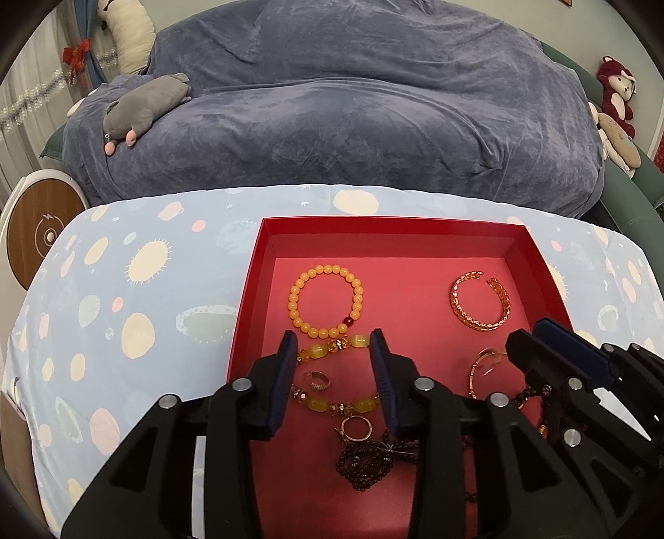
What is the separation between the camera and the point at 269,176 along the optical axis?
674mm

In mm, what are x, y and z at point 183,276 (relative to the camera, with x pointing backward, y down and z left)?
(-221, 7, 147)

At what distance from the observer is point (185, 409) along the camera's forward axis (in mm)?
67

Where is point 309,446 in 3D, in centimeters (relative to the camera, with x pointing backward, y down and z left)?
(-13.7, 11.6, 1.5)

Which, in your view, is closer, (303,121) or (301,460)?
(301,460)

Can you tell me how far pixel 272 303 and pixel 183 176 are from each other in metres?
0.69

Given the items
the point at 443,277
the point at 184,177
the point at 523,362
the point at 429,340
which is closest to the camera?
the point at 523,362

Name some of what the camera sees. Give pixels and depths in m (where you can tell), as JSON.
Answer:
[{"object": "patterned ring", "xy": [316, 381]}, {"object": "gold cuff", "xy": [482, 307], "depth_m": 0.194}, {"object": "amber-stone bracelet", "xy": [333, 405]}, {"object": "yellow bead bracelet", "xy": [325, 301]}, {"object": "plain gold ring", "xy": [356, 428]}, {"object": "dark bead strand", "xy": [369, 459]}]

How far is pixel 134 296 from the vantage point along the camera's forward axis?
207 mm

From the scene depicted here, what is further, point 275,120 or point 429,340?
point 275,120

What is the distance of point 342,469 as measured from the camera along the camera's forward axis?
12.4cm

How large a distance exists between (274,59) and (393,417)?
1.17 m

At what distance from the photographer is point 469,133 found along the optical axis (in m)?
0.58

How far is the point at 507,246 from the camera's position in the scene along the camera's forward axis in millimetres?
210

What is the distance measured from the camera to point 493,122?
596 mm

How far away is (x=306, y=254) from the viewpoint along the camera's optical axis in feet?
0.73

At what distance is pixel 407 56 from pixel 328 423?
111.5 centimetres

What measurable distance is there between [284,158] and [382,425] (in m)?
0.66
